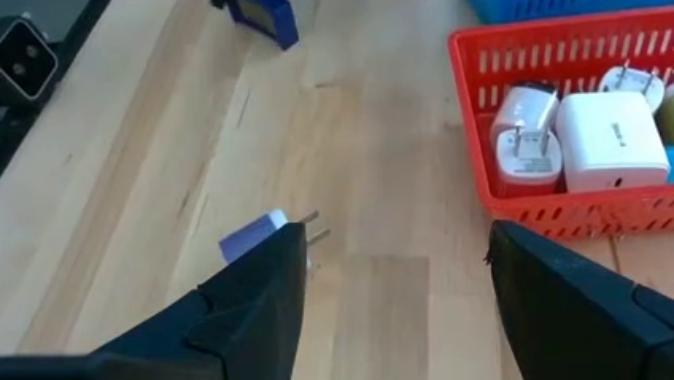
1. Calculate the distance from the spot at (663, 248) to the spot at (100, 64). [mm]
391 millimetres.
2. Say the depth of the spot at (340, 368). [mm]
239 millimetres.
3. i need the depth for the spot at (487, 364)
[mm]
229 millimetres.
